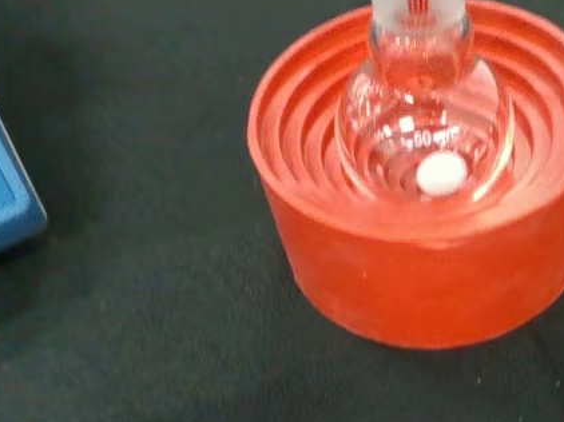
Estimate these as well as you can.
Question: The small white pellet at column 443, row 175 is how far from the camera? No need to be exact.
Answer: Depth: 8 in.

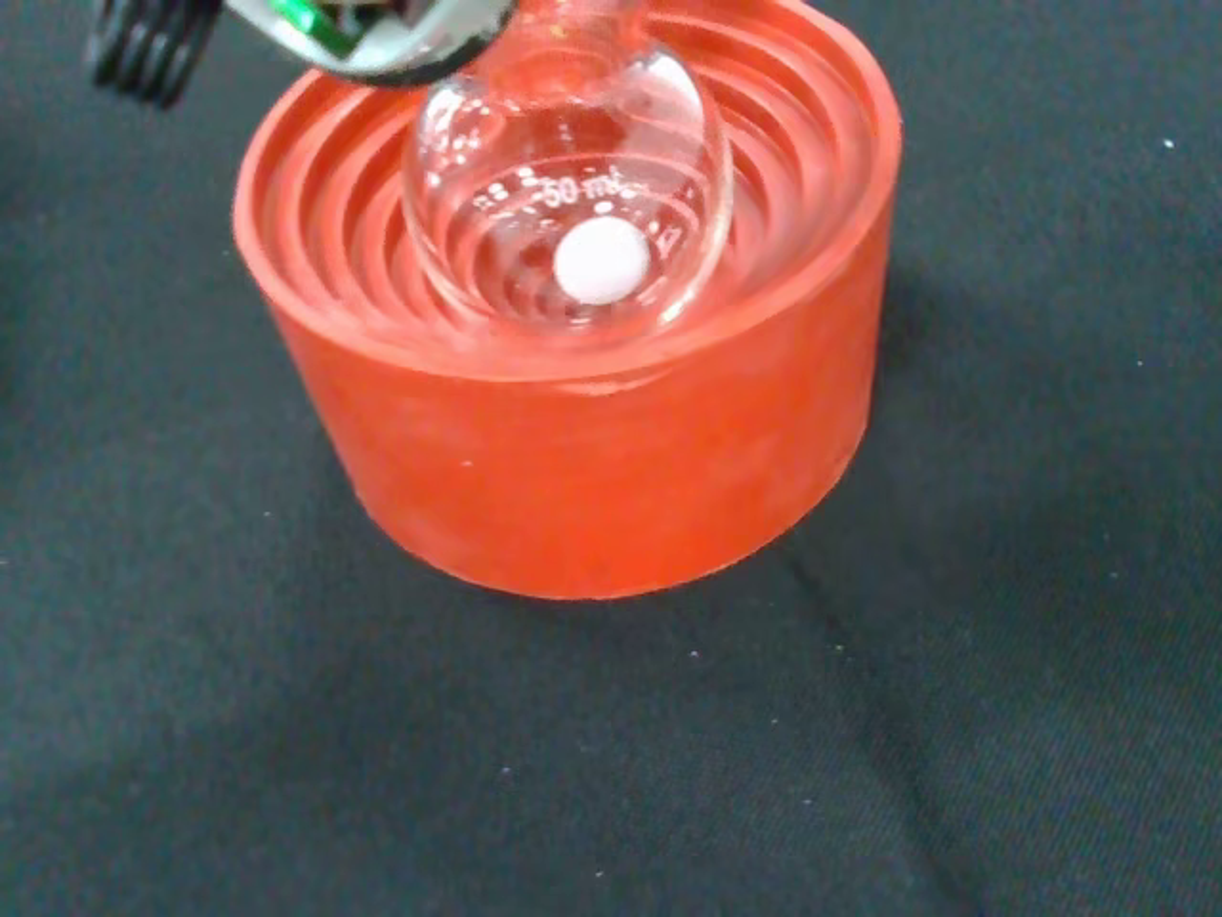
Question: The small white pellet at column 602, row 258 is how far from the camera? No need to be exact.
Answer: Depth: 6 in.

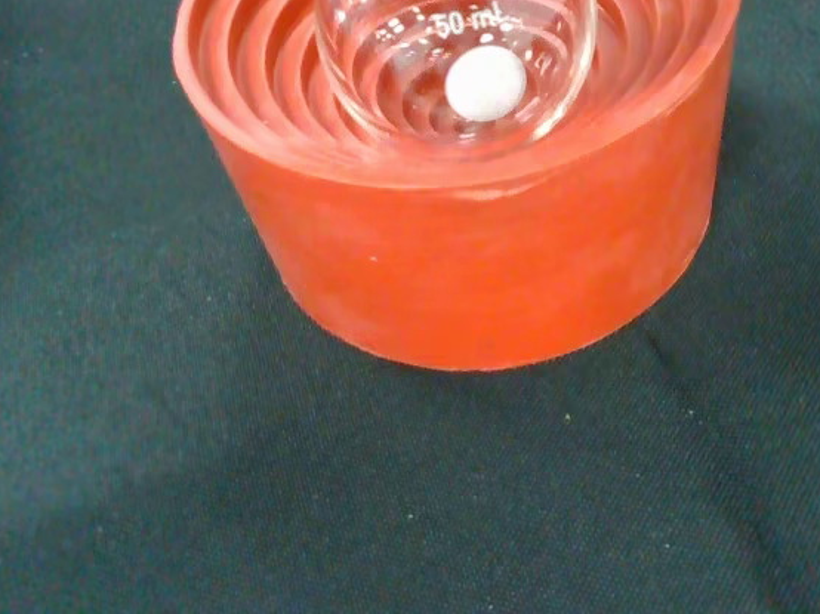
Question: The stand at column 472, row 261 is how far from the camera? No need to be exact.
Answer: Depth: 5 in.

